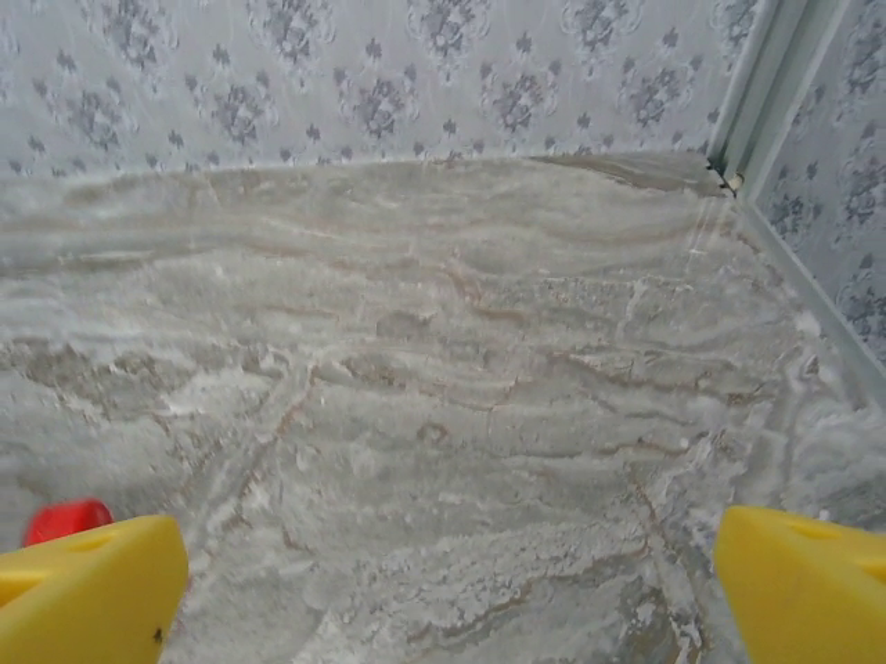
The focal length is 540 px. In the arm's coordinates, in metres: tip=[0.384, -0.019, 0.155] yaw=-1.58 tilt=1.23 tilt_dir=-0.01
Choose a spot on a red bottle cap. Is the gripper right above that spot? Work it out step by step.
Red bottle cap: at (68, 520)
Spot straight below the gripper: below the image
Offset right in the image ≈ -0.141 m
Offset up in the image ≈ 0.052 m
Image right, in the arm's axes = (cos(yaw), sin(yaw)) = (cos(-1.58), sin(-1.58)) = (-0.009, -1.000)
Image up, in the arm's axes = (-sin(yaw), cos(yaw)) = (1.000, -0.009)
Move = offset right × image right + offset up × image up = -0.141 × (-0.009, -1.000) + 0.052 × (1.000, -0.009) = (0.053, 0.141) m
Goal = tip + move = (0.384, -0.019) + (0.053, 0.141) = (0.437, 0.122) m
Length of the move = √(0.053² + 0.141²) = 0.151 m
Lined up (within 0.02 m)? 0.151 ≥ 0.02, so no
